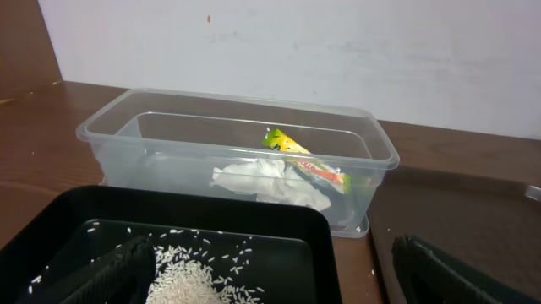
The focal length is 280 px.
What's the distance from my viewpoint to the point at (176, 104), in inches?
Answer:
14.6 inches
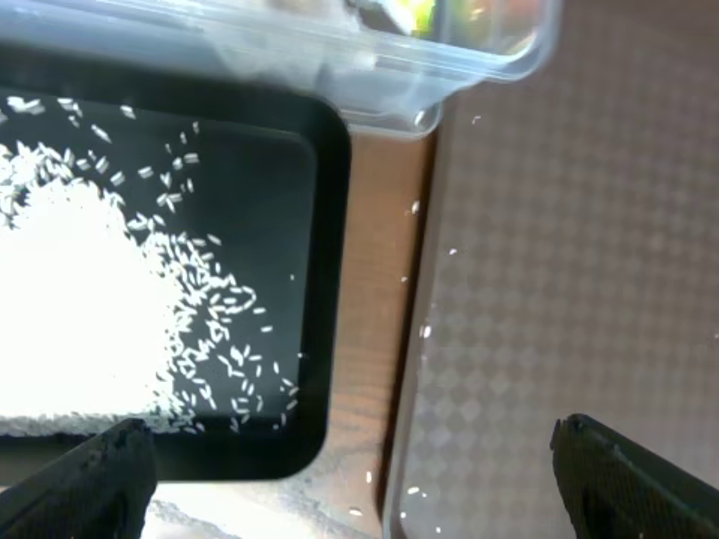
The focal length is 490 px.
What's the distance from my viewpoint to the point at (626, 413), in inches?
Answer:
13.1 inches
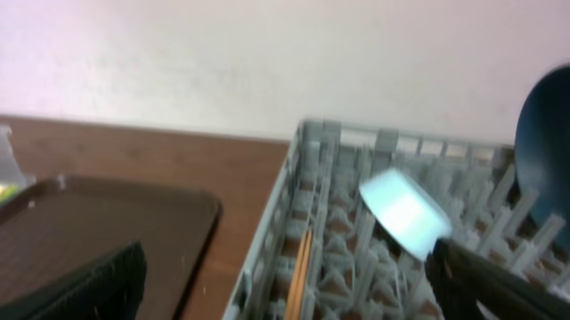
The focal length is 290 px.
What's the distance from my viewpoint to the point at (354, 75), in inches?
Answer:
21.2 inches
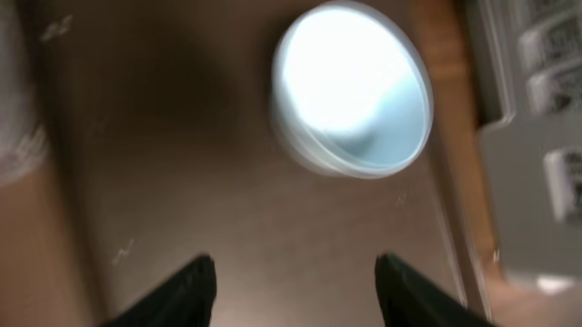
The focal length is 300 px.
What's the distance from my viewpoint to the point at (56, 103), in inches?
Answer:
7.0 inches
